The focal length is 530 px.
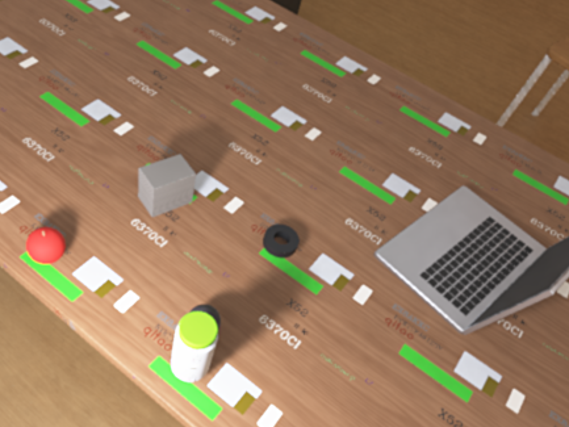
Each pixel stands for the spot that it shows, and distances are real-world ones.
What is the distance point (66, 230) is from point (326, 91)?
761mm

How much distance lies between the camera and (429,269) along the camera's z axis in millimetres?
1075

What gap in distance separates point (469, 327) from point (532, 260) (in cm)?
27.0

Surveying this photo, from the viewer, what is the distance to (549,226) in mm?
1257

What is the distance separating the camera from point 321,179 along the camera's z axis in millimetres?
1188

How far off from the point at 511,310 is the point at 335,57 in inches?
34.26

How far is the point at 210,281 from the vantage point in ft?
3.119

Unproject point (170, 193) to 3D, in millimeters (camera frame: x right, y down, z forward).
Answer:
(-218, -37, 992)

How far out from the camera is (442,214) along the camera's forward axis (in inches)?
46.66

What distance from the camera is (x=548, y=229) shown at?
125.0 centimetres

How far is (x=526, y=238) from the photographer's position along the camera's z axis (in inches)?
47.13

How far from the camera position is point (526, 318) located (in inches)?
42.15

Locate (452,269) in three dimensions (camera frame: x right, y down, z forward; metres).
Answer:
(0.328, 0.114, 1.089)

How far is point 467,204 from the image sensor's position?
1224mm

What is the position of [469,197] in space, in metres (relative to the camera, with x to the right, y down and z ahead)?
(0.406, -0.032, 1.240)

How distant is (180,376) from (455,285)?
0.566 metres
